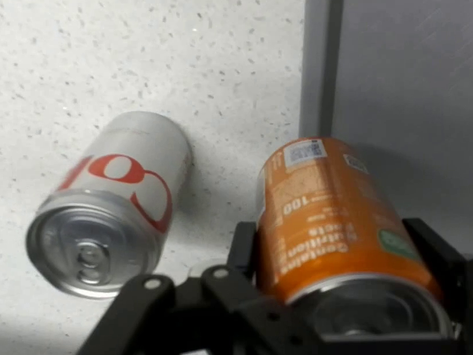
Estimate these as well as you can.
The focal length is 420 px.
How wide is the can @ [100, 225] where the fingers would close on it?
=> 2.1 in.
